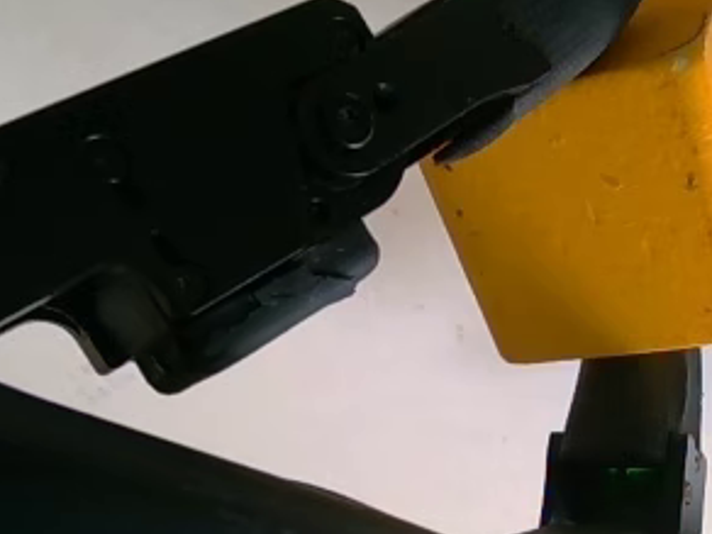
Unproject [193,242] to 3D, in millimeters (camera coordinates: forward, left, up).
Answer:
(86, 14, 2)

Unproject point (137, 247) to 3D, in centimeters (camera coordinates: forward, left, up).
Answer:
(8.3, 1.8, 0.2)

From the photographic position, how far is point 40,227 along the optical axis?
0.080 meters

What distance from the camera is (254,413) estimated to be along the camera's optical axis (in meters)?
0.444

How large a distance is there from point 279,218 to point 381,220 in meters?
0.233

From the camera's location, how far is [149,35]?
0.284 meters

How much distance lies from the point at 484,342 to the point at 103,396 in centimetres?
19.4

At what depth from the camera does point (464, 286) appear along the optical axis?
340mm

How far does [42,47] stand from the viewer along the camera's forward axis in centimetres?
29.7

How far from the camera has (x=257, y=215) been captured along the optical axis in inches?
3.49

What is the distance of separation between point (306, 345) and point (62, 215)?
311mm

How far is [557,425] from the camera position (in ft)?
1.311

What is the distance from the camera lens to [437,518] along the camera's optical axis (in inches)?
19.42

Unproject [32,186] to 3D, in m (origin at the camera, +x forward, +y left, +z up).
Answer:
(0.080, 0.025, 0.006)

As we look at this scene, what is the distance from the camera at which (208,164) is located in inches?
3.43
